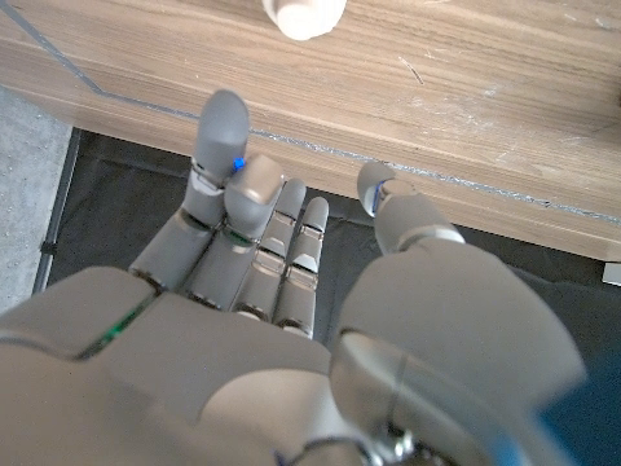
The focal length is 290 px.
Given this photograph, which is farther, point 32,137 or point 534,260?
point 534,260

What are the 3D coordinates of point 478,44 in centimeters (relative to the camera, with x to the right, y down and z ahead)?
(10.4, -11.0, 20.3)

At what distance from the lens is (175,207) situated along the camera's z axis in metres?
0.630

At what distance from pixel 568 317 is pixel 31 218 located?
4.078 ft

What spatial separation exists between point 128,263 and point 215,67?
51.5cm

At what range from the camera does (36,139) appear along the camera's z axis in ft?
1.755

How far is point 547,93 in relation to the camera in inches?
9.35

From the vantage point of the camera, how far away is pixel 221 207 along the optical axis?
0.319 feet

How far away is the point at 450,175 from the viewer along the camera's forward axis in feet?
1.407

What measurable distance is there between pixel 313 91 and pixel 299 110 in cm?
4.7

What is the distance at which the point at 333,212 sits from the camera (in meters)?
0.670

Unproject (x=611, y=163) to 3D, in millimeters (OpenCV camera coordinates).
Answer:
(285, -61, 321)

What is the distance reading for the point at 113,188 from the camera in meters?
0.622

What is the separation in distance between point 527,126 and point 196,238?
306 mm

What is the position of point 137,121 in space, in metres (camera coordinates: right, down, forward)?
(-0.298, -0.178, 0.468)

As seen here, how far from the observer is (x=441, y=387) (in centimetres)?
4.9

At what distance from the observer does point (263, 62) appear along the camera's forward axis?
257 millimetres

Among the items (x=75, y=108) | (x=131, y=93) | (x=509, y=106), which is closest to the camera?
(x=509, y=106)

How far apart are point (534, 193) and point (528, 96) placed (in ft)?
0.788

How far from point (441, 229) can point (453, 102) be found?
0.733ft

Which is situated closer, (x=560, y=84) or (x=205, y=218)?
(x=205, y=218)

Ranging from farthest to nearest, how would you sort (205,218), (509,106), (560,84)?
(509,106) → (560,84) → (205,218)

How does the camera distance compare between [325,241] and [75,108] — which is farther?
[325,241]
